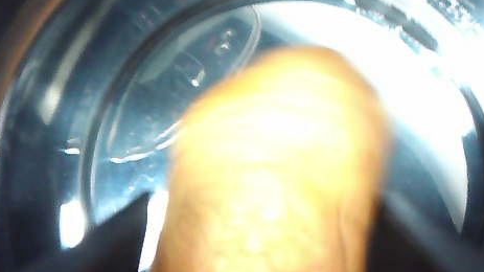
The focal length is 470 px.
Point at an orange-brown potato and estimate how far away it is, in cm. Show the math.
Location: (280, 150)
Edges: (169, 183), (372, 216)
Size in pixels = √((372 - 169)² + (216 - 183)²) = 206 px
Real size ≈ 4.3 cm
Distance = focal length · real size / size in pixels = 470 · 4.3 / 206 = 9.8 cm
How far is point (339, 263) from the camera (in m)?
0.090
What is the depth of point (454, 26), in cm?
15.0
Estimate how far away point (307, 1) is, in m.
0.164
